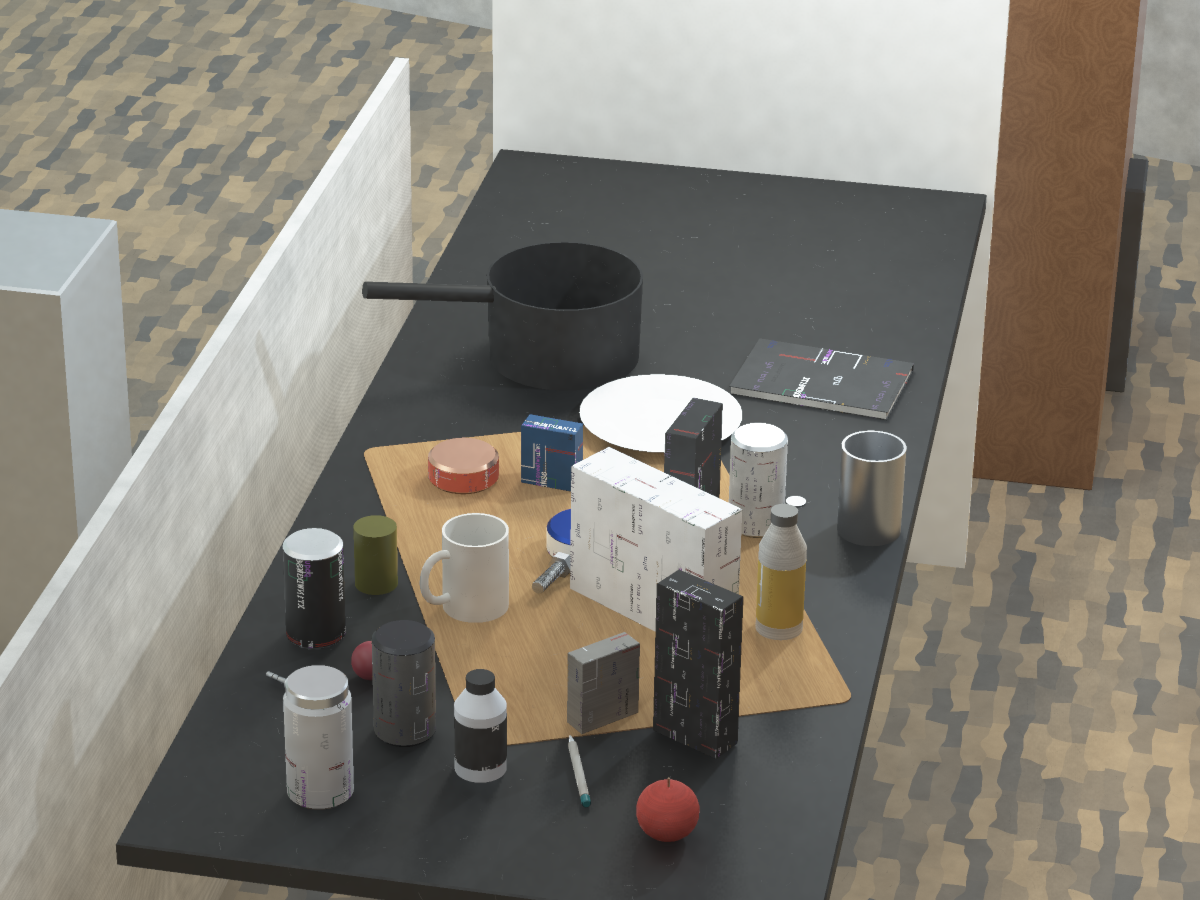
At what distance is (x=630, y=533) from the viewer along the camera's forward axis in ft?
12.008

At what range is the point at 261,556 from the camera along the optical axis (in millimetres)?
4307

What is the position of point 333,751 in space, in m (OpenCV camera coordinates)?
(-0.271, 0.306, 3.350)

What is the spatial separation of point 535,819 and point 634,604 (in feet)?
1.295

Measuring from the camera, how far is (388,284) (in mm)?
4134

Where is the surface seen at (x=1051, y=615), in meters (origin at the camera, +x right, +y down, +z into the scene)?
(0.672, 0.246, 4.915)

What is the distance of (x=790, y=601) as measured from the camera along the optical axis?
11.996ft

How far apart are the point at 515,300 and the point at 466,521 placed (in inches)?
25.83

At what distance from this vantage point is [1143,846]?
14.466ft

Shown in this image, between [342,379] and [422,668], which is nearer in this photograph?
[422,668]

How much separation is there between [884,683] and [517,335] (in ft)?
2.981

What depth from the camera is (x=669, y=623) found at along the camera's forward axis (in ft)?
11.286

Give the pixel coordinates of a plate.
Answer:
(650, 409)

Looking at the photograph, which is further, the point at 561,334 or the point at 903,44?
the point at 903,44

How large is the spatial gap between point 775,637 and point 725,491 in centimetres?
33.4

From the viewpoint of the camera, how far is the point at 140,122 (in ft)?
21.196

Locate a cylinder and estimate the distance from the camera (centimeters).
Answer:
[375, 555], 372.9 centimeters

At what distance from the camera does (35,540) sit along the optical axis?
15.199 feet

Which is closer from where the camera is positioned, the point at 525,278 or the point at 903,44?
the point at 525,278
